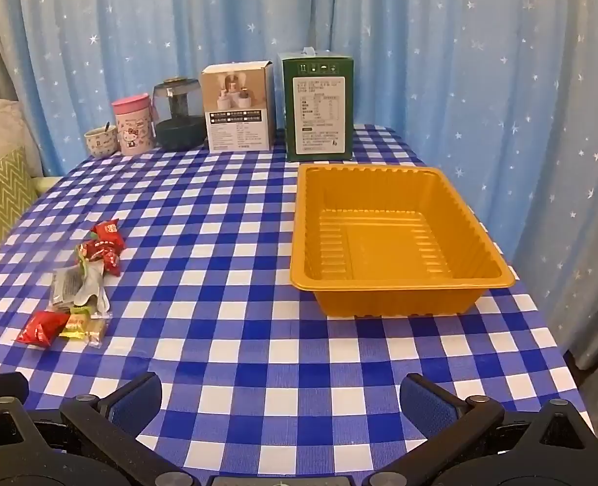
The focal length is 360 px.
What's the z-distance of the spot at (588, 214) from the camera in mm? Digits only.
825
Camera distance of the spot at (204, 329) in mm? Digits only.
347
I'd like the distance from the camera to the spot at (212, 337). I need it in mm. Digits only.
339
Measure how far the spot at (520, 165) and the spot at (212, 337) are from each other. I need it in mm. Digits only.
986
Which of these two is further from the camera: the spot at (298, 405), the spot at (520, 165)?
spot at (520, 165)
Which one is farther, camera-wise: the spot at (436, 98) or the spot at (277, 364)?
spot at (436, 98)
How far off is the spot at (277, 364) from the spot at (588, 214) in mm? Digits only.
1032
